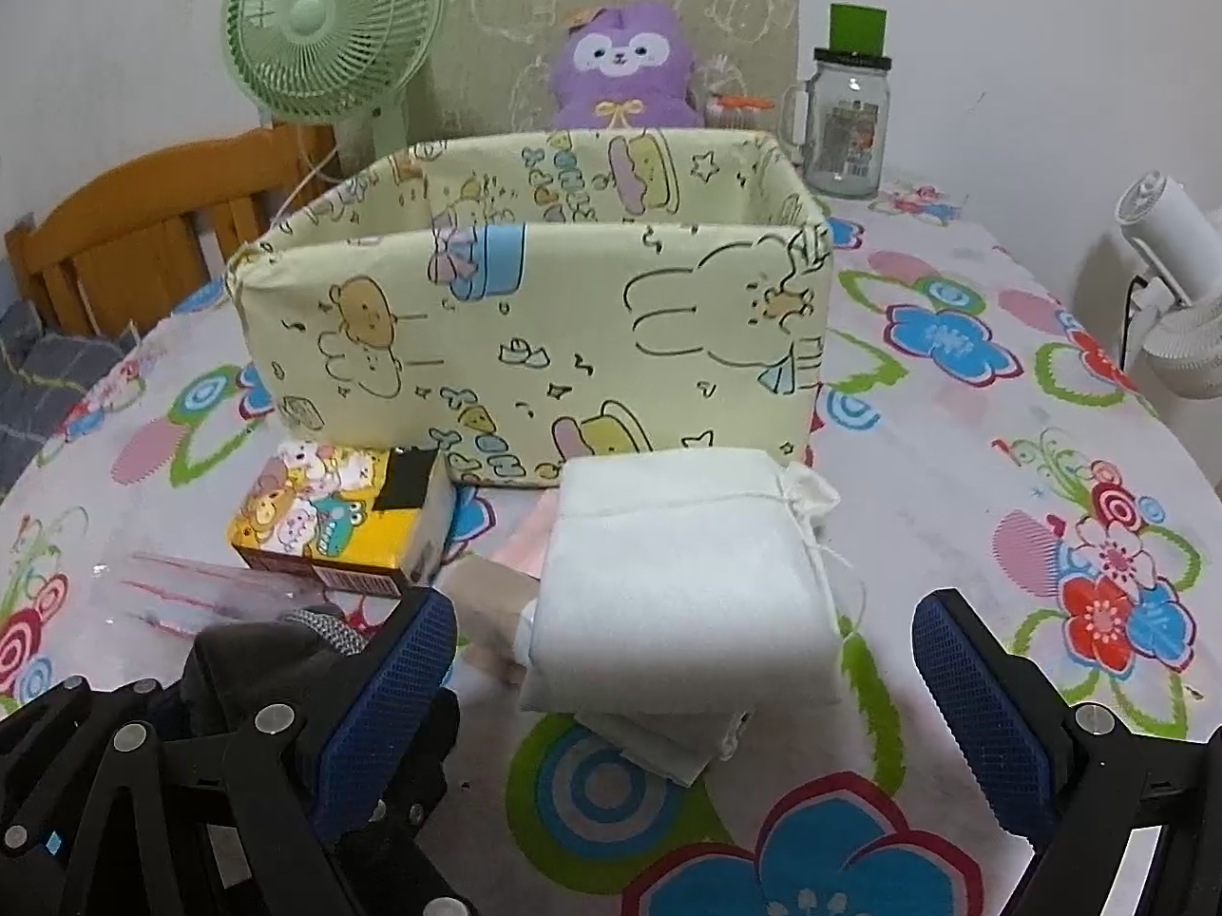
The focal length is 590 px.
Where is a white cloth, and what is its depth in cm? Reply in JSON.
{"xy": [685, 593], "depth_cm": 12.6}
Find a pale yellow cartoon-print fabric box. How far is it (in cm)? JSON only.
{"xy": [532, 301], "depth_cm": 15.2}
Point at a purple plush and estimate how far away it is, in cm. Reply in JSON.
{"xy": [627, 66], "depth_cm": 45.7}
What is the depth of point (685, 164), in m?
0.263
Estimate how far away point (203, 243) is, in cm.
62.6
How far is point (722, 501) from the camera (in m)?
0.155
